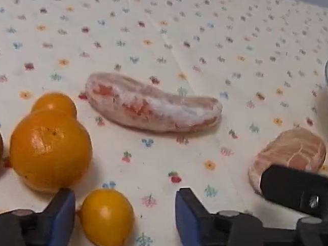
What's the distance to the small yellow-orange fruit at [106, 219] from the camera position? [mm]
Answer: 156
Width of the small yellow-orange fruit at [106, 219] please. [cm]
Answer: 2.5
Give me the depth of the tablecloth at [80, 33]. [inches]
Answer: 12.0
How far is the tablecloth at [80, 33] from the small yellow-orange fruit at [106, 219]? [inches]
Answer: 7.4
